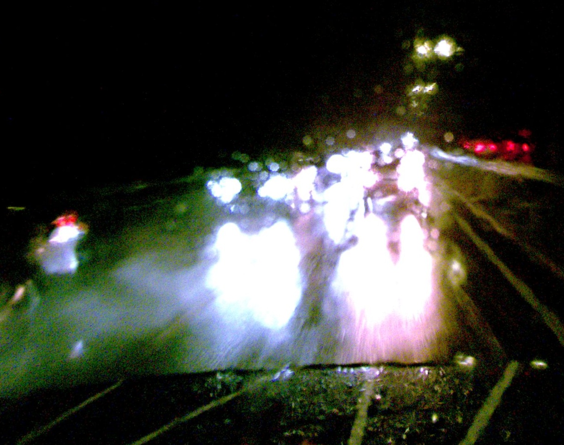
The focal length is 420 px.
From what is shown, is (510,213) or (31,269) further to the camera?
(510,213)

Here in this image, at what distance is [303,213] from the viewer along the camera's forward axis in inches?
438

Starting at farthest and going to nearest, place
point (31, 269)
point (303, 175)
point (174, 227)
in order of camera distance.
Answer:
point (303, 175) > point (174, 227) > point (31, 269)

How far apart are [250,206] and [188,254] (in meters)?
6.80

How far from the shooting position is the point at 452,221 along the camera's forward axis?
835cm

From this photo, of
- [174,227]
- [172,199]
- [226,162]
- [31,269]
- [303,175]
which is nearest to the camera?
[31,269]

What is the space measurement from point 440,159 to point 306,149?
31.6m

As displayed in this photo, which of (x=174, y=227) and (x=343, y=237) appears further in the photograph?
(x=174, y=227)

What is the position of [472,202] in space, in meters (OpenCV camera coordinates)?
(4.87, -0.43, 10.05)

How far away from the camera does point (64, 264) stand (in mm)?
3497

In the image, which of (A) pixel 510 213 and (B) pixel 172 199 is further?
(B) pixel 172 199

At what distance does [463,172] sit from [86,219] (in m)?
17.0

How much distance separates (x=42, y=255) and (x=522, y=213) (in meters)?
7.65

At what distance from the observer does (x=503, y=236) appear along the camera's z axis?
21.4 ft

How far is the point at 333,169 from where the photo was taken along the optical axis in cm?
2142

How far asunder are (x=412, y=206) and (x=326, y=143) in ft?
223

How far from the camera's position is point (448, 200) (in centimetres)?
1116

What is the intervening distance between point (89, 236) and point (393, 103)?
29.7 feet

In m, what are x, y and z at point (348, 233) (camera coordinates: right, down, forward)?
(1.34, 0.24, 8.32)

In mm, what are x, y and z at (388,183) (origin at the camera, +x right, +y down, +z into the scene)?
(2837, -975, 10790)

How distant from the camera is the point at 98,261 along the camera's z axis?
12.1 ft

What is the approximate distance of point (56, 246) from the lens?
3.65 meters

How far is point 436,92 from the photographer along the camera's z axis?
35.3m
